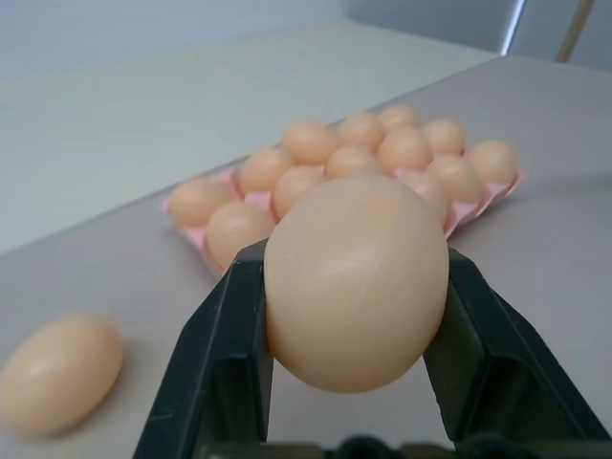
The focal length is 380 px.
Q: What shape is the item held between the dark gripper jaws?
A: Rounded, like an oval
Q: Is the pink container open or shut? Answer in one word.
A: Open
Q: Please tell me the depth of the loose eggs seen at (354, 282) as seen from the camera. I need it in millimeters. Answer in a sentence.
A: The camera sees the loose eggs seen at (354, 282) at a depth of 66 mm.
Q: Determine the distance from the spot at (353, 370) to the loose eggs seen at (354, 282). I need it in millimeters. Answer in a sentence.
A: The straight-line distance between the spot at (353, 370) and the loose eggs seen at (354, 282) is 16 mm.
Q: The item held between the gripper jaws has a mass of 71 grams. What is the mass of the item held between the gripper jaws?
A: The item held between the jaws has a mass of 71 grams.
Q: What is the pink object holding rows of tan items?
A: An egg carton
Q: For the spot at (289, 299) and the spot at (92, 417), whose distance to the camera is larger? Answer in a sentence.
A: Of the pair the spot at (289, 299) and the spot at (92, 417), the one farther out is the spot at (92, 417).
